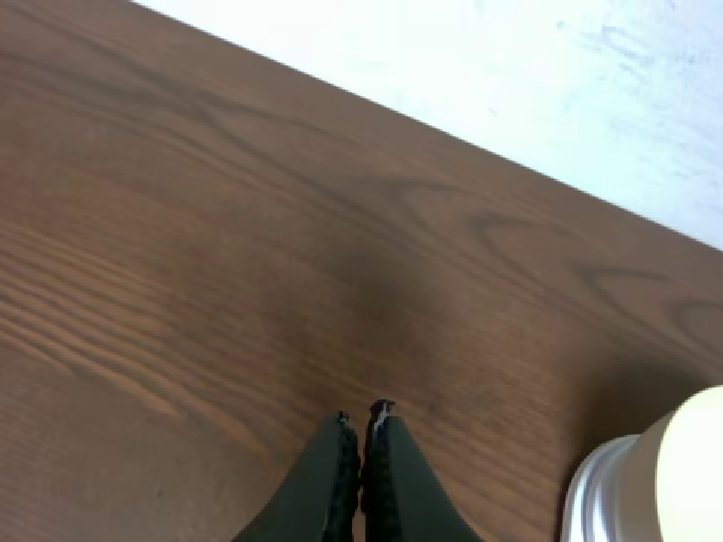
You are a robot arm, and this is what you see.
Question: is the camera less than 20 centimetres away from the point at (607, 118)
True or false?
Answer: False

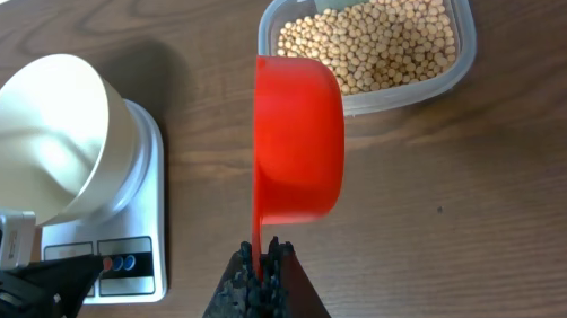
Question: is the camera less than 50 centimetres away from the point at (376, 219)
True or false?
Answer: True

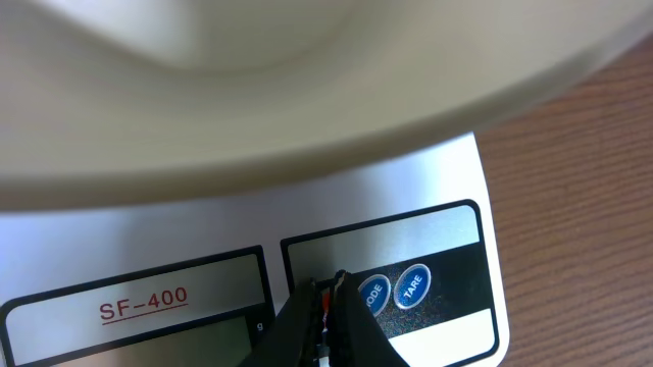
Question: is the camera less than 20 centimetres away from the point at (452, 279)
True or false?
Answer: True

